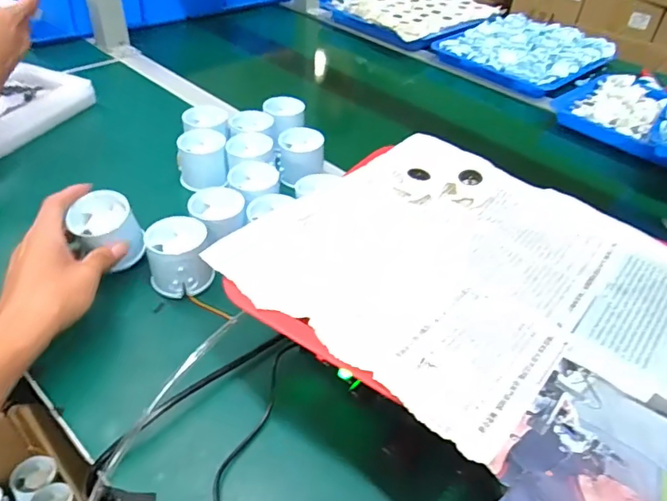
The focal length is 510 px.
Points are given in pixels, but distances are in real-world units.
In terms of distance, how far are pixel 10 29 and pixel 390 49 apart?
2.184 feet

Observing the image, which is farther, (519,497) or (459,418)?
(459,418)

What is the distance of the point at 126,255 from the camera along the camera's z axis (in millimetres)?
463

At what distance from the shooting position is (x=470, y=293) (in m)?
0.372

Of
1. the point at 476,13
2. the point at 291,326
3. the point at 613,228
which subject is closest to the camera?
the point at 291,326

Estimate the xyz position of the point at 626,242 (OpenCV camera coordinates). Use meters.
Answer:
(0.244, -0.006, 0.412)

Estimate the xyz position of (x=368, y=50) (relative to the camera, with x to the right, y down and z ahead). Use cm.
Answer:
(7.4, -42.0, 107.0)

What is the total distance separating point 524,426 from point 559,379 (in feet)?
0.162

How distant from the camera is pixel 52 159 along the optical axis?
0.672 metres

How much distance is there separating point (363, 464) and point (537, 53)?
2.814ft

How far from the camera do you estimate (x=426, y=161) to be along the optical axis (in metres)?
0.482

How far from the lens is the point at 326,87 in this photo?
1.283 metres

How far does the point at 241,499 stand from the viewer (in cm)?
34.2

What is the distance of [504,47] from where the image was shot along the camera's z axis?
93.7 cm

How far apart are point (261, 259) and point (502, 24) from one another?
3.017 feet

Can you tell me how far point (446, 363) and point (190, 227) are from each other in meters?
0.271

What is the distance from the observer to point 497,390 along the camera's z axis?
30.5 centimetres

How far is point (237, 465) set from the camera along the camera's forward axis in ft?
1.167

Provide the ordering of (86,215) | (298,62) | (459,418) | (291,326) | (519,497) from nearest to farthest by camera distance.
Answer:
(519,497) → (459,418) → (291,326) → (86,215) → (298,62)

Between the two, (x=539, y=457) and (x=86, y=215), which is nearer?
(x=539, y=457)

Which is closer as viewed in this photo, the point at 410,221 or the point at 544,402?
the point at 544,402

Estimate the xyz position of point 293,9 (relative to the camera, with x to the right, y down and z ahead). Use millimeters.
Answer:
(-89, -540, 1150)

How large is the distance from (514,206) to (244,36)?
2.886 ft
